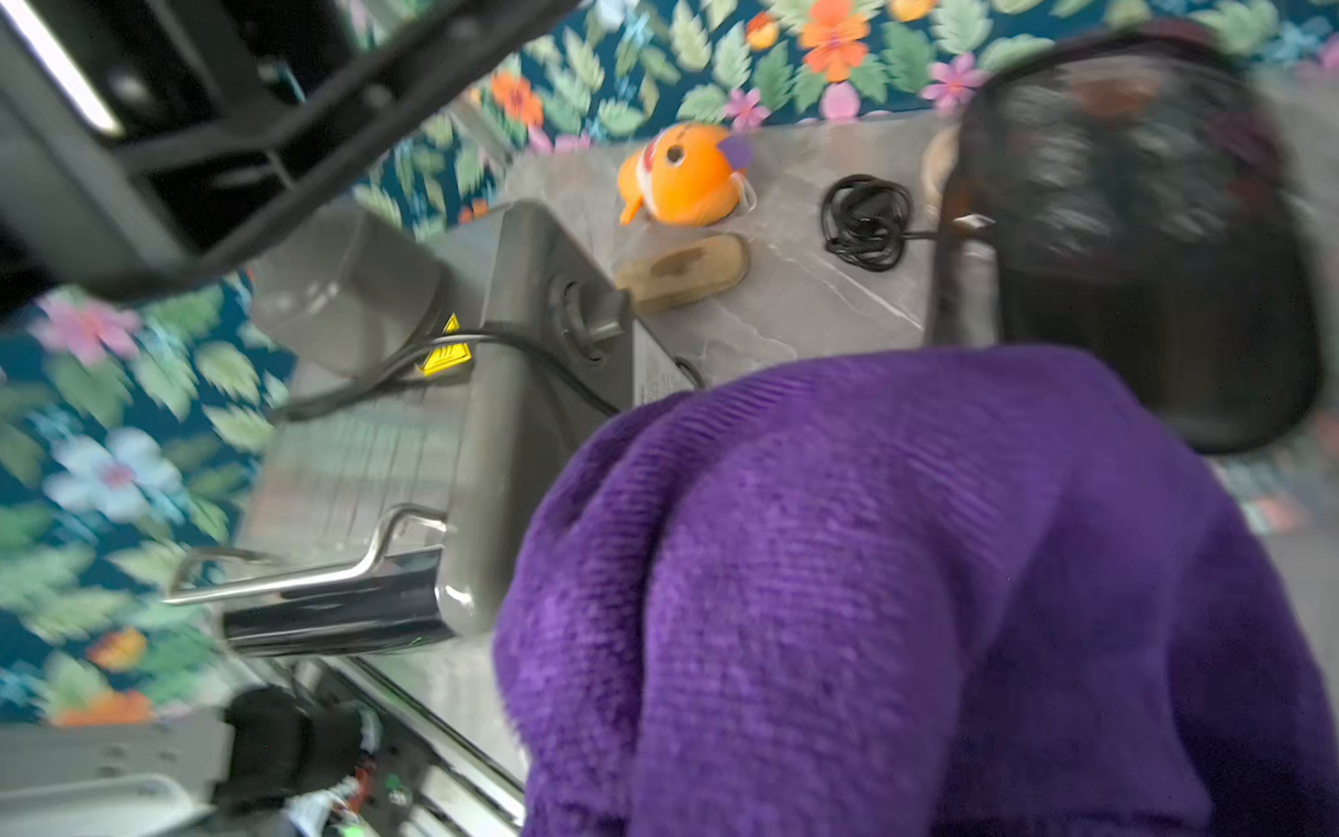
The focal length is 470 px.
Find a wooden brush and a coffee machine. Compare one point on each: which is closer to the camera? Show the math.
Wooden brush: at (681, 271), depth ≈ 51.5 cm
Coffee machine: at (524, 335), depth ≈ 22.2 cm
Comparison: 22.2 < 51.5
Answer: coffee machine
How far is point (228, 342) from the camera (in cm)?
58.6
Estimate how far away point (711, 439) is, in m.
0.063
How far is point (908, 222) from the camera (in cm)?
43.0
